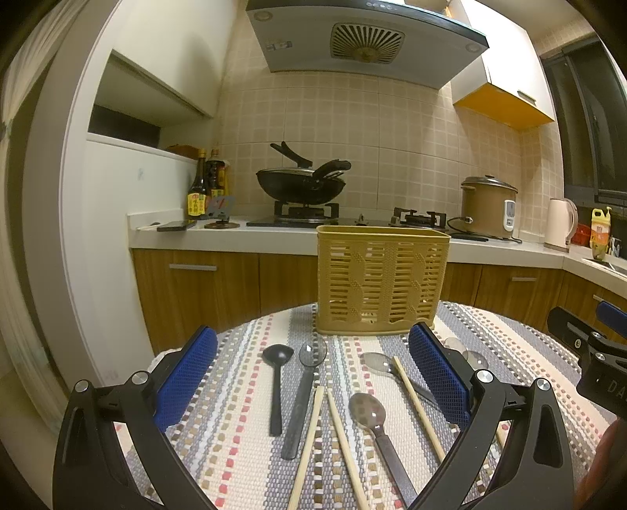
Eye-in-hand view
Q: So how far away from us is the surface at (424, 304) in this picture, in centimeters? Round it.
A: Approximately 32 cm.
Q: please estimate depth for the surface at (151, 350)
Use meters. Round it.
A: Approximately 0.64 m.
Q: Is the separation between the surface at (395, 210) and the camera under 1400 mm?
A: Yes.
